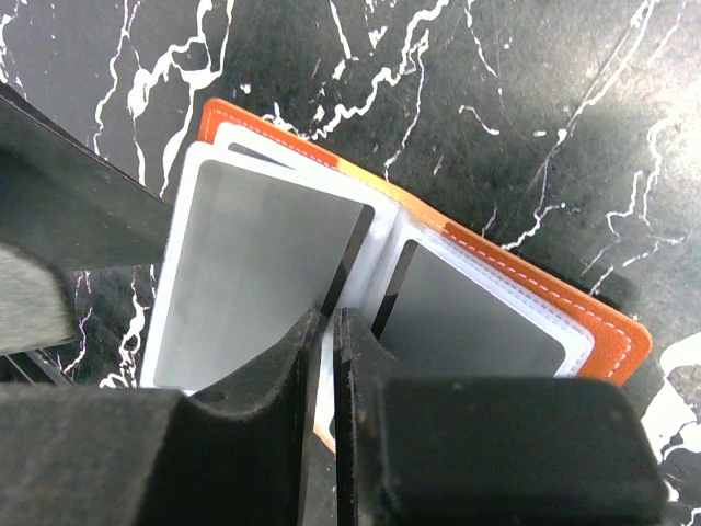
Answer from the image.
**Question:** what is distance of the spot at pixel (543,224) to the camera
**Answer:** 12.0cm

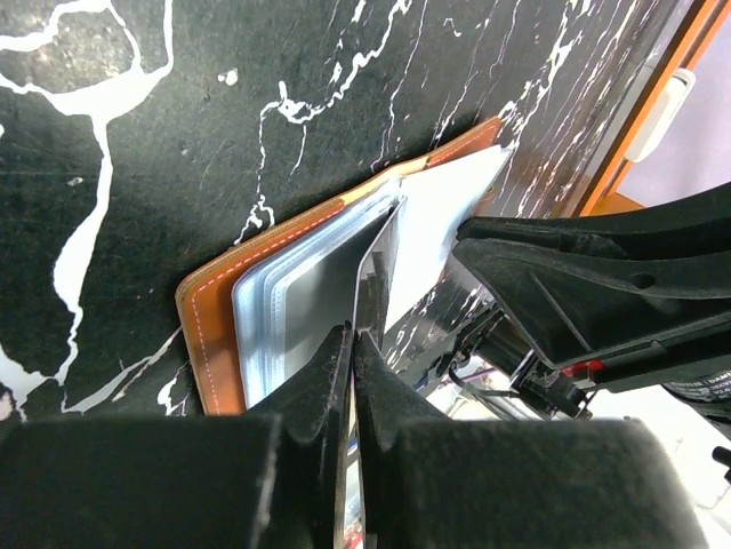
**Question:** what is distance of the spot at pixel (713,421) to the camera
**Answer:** 22.7cm

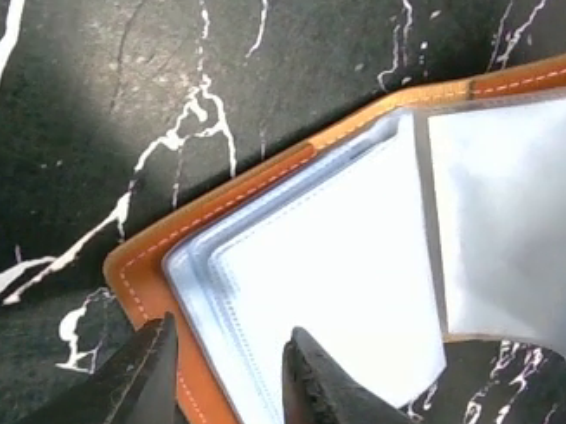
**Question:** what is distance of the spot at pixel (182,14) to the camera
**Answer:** 13.7cm

